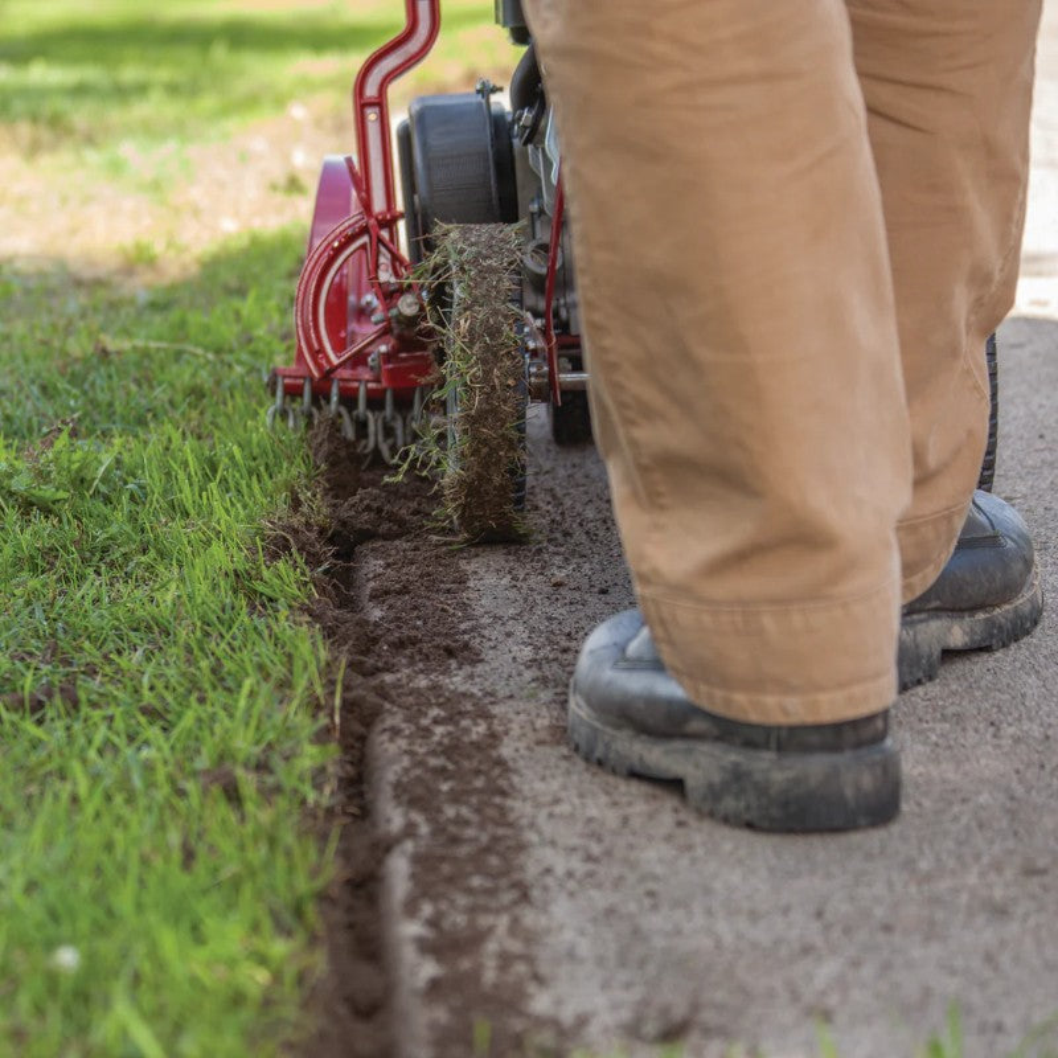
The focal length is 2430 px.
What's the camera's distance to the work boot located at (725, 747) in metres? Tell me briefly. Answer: It's roughly 1.88 meters from the lens.
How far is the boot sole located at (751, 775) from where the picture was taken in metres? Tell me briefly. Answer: Maybe 1.87 meters.
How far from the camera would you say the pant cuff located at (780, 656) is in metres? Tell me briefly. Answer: Close to 1.82 meters.
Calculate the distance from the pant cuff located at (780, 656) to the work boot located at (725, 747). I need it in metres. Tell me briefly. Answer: Estimated: 0.11 meters.
